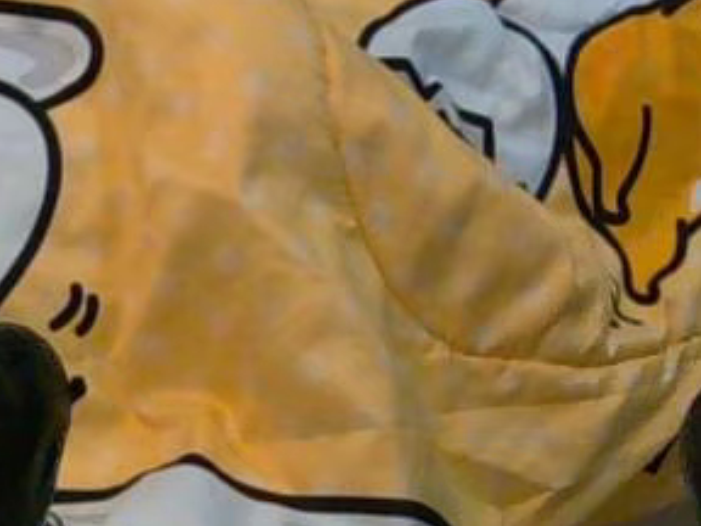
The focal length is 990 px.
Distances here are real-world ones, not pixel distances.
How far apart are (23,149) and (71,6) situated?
0.219ft

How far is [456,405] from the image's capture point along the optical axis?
408 millimetres

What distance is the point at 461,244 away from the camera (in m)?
0.404

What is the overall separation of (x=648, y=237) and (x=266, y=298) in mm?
202

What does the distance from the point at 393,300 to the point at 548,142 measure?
0.400 ft

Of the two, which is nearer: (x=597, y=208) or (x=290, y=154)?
(x=290, y=154)

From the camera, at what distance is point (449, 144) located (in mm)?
410

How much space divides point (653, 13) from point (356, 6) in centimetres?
14.7

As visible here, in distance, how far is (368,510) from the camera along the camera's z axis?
0.340 m

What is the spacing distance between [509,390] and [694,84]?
0.614ft

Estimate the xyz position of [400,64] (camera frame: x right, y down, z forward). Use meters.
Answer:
(0.022, -0.089, 0.451)

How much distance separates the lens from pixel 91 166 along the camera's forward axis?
0.400m

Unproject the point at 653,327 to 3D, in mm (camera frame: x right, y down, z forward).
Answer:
(137, 30, 450)

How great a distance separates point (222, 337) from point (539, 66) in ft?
0.675

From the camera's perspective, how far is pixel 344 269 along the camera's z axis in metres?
0.382

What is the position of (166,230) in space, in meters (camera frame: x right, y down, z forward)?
(-0.072, -0.012, 0.380)

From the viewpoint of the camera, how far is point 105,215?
0.395m

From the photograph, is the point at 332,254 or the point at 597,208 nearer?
the point at 332,254

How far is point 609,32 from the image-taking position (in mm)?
485

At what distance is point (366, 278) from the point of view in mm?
389
